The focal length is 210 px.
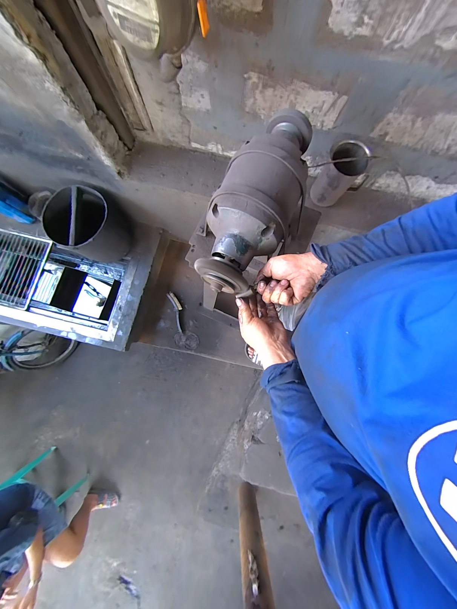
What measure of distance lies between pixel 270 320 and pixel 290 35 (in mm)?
686

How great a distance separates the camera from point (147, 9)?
13.82 inches

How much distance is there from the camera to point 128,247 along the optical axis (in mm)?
1219

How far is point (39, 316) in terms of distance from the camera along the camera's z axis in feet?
3.979

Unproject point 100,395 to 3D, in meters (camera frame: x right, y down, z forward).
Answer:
(-1.203, 0.852, 2.010)

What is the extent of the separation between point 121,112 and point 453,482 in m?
1.195

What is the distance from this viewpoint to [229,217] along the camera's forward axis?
386 millimetres

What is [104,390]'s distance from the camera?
2.020 meters

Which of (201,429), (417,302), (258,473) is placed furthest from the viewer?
(201,429)

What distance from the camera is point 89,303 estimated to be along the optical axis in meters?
1.403

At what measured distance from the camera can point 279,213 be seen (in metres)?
0.385

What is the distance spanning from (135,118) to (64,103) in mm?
258

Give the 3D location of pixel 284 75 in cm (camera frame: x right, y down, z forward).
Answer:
(15.6, -63.6, 59.4)

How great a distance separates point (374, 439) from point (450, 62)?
849mm

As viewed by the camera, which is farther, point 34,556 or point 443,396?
point 34,556

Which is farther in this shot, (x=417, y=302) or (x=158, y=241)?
(x=158, y=241)

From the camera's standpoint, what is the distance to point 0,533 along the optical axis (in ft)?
3.835

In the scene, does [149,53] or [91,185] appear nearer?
[149,53]

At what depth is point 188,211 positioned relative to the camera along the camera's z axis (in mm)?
1046

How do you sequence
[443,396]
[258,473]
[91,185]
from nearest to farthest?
[443,396], [91,185], [258,473]

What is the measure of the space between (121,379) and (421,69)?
2.509 m

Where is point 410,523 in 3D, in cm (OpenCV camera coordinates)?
(12.7, 15.2, 14.9)

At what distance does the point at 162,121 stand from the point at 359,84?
64.8 cm
